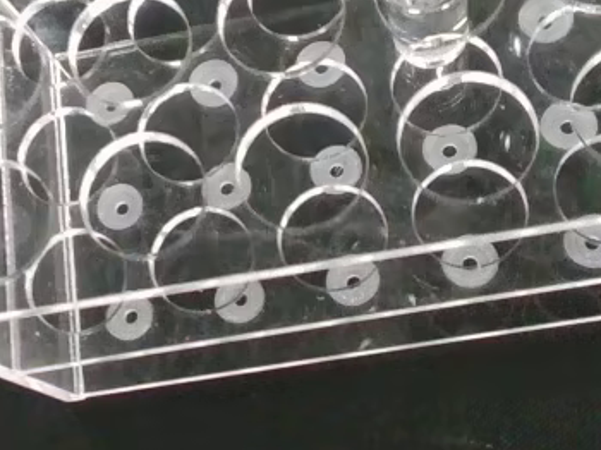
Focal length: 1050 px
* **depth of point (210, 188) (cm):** 22.3
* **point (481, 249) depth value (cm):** 21.4
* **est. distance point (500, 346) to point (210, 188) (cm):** 6.8
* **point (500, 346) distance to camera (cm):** 20.9
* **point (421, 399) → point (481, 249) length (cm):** 3.3
